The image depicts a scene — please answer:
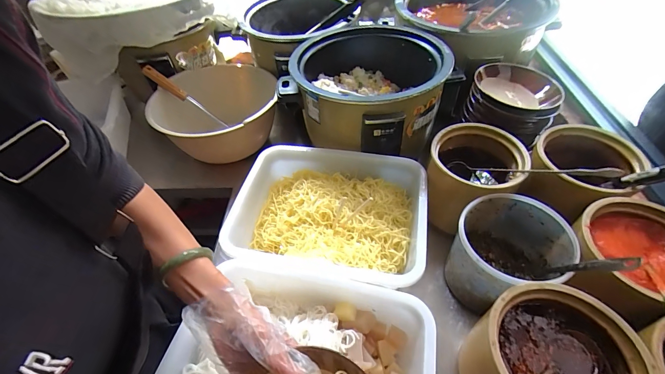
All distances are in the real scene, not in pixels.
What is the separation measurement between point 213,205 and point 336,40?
1.763ft

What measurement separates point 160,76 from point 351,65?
48.9 cm

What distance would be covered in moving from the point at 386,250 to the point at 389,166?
17.6 centimetres

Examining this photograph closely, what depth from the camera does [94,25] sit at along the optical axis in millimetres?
668

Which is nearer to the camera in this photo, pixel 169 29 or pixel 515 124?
pixel 515 124

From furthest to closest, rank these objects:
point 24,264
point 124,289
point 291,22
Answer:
point 291,22
point 124,289
point 24,264

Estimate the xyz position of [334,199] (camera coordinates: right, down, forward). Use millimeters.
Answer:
(4, 24, 589)

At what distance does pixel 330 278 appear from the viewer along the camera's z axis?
17.74 inches

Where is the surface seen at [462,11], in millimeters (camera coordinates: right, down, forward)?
(399, -539, 949)

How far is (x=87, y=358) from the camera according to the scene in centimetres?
20.9

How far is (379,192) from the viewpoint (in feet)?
2.01

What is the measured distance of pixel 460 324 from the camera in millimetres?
515

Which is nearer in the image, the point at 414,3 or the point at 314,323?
the point at 314,323

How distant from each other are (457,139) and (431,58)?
0.21 metres

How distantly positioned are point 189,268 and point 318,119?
1.285ft

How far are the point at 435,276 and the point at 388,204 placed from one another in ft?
0.53

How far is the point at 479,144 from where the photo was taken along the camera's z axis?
0.61 m

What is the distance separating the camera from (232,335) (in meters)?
0.32

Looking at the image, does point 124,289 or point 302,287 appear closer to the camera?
point 124,289

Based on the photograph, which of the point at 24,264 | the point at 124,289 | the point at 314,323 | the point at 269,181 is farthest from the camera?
the point at 269,181

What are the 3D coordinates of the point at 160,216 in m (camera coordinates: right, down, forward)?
(-0.212, 0.037, 0.382)

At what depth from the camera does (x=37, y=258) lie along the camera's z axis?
0.590 feet

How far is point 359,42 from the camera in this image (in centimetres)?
74.1
